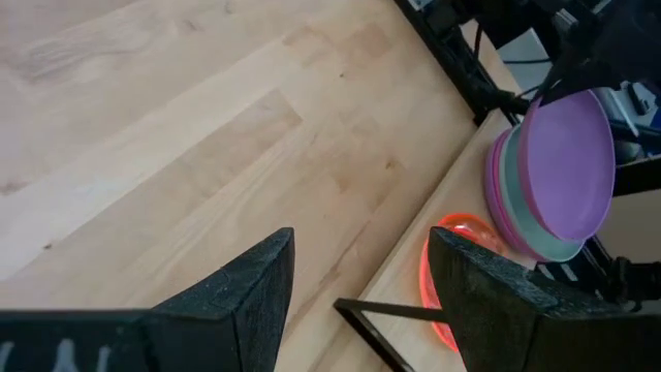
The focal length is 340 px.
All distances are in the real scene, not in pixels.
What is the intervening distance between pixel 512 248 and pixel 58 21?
54.8 cm

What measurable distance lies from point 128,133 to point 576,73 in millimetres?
428

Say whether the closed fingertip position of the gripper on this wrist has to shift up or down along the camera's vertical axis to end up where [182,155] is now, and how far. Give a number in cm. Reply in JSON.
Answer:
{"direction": "up", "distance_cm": 5.0}

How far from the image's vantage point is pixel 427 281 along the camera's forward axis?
36.2 centimetres

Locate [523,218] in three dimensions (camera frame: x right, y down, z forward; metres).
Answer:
(0.234, 0.036, 0.409)

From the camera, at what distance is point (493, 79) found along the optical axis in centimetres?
61.8

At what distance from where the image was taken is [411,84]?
504 mm

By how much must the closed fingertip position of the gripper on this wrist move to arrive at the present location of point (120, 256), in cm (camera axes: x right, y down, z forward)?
(-18.2, 3.5, 15.8)

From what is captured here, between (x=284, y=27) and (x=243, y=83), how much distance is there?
0.335ft

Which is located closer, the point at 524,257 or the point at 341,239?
the point at 341,239

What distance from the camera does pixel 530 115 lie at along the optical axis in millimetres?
376

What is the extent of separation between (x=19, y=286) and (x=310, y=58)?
35.2cm

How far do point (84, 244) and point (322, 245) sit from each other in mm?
212

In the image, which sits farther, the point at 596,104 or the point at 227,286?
the point at 596,104

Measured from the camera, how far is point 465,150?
0.471m

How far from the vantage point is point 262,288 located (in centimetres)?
7.3

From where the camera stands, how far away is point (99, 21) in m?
0.300

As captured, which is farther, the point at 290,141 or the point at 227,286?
the point at 290,141

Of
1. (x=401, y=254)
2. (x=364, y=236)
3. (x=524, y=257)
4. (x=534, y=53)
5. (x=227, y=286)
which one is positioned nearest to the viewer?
(x=227, y=286)

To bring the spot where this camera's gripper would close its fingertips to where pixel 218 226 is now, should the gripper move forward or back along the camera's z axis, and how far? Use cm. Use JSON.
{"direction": "forward", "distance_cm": 20.3}

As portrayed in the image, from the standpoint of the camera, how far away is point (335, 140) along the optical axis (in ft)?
1.332

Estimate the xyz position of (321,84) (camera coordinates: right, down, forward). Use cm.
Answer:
(-1.4, -13.0, 41.5)

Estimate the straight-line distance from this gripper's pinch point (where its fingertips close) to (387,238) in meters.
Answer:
0.312

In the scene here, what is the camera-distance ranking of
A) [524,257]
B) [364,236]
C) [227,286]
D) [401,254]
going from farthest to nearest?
[524,257] → [364,236] → [401,254] → [227,286]

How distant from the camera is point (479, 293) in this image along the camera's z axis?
77mm

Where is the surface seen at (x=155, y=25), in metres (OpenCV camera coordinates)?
(-0.175, -0.161, 0.325)

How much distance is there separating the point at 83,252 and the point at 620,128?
0.648 meters
